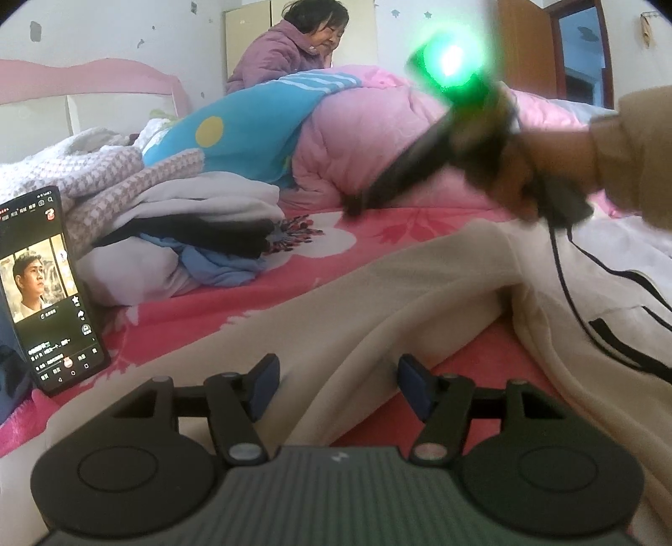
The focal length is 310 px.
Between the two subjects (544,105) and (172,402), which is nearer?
(172,402)

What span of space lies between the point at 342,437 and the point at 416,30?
280.8 centimetres

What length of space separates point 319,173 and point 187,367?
0.447 metres

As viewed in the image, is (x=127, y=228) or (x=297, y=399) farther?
(x=127, y=228)

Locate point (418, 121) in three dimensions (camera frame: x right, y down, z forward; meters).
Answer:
(0.140, -0.290, 0.480)

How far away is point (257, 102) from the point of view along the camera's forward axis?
453mm

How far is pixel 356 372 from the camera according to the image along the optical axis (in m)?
0.134

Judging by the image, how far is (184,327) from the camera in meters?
0.241

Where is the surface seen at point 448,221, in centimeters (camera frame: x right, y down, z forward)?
(17.7, -10.4, 47.2)

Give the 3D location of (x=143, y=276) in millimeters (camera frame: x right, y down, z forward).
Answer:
(-181, -10, 252)

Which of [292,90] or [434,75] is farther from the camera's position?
[292,90]

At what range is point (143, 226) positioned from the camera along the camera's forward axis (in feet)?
0.902

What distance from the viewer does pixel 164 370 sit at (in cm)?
15.5

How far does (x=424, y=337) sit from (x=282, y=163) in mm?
441

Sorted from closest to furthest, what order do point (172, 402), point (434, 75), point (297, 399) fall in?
point (172, 402)
point (297, 399)
point (434, 75)

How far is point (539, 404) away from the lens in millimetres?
75

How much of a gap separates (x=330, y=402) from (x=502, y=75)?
2.762m

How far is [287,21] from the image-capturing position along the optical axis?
2.512 feet

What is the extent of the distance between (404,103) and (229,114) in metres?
0.313

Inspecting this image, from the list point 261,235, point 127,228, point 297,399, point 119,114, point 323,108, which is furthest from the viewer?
point 119,114

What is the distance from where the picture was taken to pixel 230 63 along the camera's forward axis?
173.1 centimetres

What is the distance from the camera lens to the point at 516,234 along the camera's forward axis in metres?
0.372

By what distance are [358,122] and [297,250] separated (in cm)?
24.8
